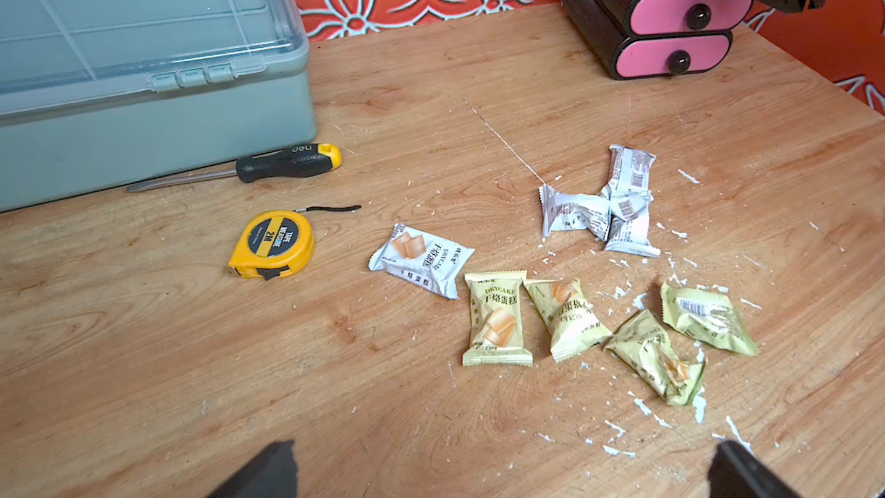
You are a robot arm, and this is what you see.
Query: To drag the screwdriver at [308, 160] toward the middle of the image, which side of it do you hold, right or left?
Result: right
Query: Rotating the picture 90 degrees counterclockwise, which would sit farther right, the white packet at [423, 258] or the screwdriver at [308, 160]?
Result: the white packet
